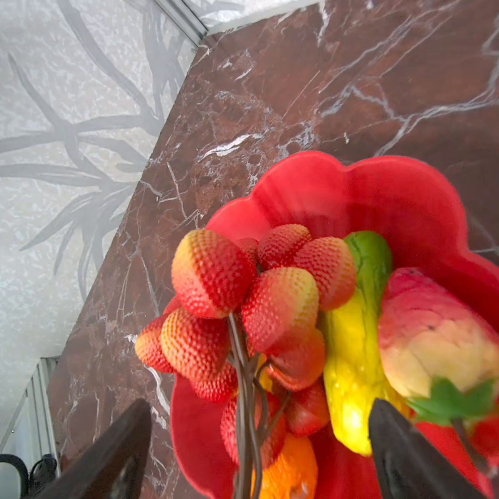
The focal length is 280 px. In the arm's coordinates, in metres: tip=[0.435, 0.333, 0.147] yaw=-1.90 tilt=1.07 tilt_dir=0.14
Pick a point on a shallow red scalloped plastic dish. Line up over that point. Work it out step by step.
Shallow red scalloped plastic dish: pixel (387, 194)
Where the gripper would land: (352, 401)
Error right in the picture ≈ 0.039 m
Error up in the picture ≈ 0.113 m
Picture right, in the arm's axes = (cos(yaw), sin(yaw)) = (cos(-1.90), sin(-1.90)) = (-0.323, -0.946)
Picture up, in the arm's axes = (-sin(yaw), cos(yaw)) = (0.946, -0.323)
Move = error right × picture right + error up × picture up = 0.039 × (-0.323, -0.946) + 0.113 × (0.946, -0.323) = (0.094, -0.073) m
New position = tip + move = (0.435, 0.333) + (0.094, -0.073) = (0.529, 0.260) m
Length of the move = √(0.094² + (-0.073)²) = 0.119 m
Lined up before the move (within 0.02 m)? 0.119 ≥ 0.02, so no
